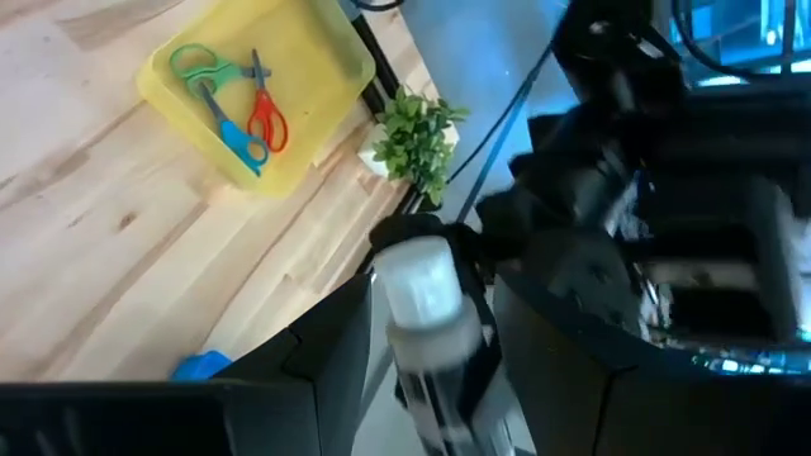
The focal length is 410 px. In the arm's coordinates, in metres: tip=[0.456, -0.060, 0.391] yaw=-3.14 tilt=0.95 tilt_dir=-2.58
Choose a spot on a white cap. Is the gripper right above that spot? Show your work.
White cap: pixel (415, 270)
Spot straight below the gripper: (71, 270)
Error right in the picture ≈ 0.017 m
Error up in the picture ≈ 0.006 m
Picture right, in the arm's axes = (cos(yaw), sin(yaw)) = (cos(-3.14), sin(-3.14)) = (-1.000, -0.002)
Picture up, in the arm's axes = (-sin(yaw), cos(yaw)) = (0.002, -1.000)
Move = error right * picture right + error up * picture up = 0.017 * (-1.000, -0.002) + 0.006 * (0.002, -1.000) = (-0.017, -0.006) m
Target = tip + move = (0.456, -0.060) + (-0.017, -0.006) = (0.439, -0.066) m
Distance to move = sqrt((-0.017)^2 + (-0.006)^2) = 0.018 m
Lined up (within 0.02 m)? 0.018 < 0.02, so yes
